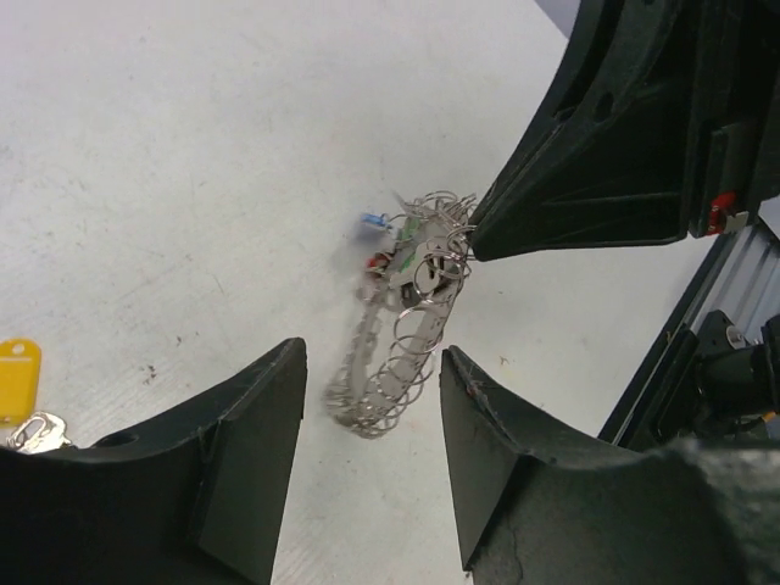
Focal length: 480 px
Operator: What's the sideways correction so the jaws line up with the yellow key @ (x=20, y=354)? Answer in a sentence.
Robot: The left/right gap between the gripper fingers and the yellow key @ (x=20, y=354) measures 201 mm left.
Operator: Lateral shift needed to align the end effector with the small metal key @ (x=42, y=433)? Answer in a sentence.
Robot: Centering the tool tip on the small metal key @ (x=42, y=433) calls for a sideways translation of 183 mm left.
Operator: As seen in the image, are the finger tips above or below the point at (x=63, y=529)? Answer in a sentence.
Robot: The finger tips appear above the point at (x=63, y=529) in the image.
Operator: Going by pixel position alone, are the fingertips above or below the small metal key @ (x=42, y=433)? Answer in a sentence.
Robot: In the photo, the fingertips are above the small metal key @ (x=42, y=433).
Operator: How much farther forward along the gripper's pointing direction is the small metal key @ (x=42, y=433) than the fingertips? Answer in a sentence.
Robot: The along-axis distance from the fingertips to the small metal key @ (x=42, y=433) works out to 22 mm.
